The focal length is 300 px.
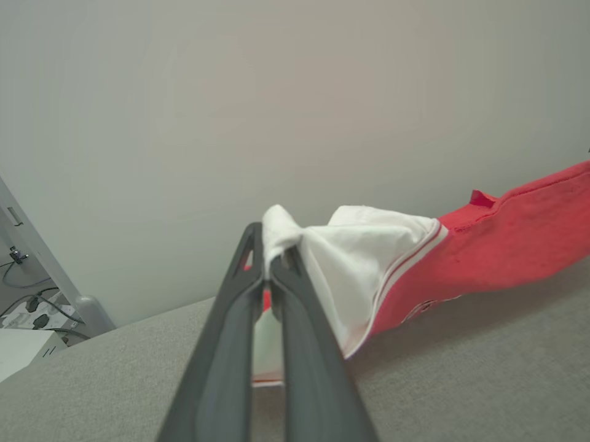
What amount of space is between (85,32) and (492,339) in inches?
19.93

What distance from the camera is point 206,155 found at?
16.86 inches

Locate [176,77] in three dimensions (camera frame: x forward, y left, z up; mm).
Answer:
(363, 152, 186)

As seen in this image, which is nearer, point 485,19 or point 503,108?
point 485,19

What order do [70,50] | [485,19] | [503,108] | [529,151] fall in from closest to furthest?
[70,50], [485,19], [503,108], [529,151]

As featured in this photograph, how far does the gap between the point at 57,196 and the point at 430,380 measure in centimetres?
49.3

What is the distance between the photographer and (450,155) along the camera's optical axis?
1.884 ft

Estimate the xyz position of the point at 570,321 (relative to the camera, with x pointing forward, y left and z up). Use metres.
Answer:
(0.259, -0.218, -0.080)

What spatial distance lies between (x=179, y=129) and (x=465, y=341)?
0.40 m

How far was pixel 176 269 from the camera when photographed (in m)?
0.52

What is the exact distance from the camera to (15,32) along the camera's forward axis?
0.28m

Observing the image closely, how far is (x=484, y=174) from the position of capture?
24.69 inches

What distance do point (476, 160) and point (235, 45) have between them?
0.49 metres

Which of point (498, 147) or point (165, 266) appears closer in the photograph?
point (165, 266)

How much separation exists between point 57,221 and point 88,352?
0.23 m

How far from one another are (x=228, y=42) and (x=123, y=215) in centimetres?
29.5

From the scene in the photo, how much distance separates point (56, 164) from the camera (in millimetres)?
368

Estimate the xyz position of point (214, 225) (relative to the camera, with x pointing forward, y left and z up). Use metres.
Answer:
(0.496, 0.137, -0.008)

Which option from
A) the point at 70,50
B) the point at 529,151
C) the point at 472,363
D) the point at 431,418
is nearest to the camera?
the point at 431,418

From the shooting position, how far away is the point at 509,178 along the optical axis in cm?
65.7

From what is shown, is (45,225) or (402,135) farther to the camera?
(402,135)

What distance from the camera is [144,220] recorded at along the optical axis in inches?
17.77

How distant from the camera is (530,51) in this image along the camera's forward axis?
515mm
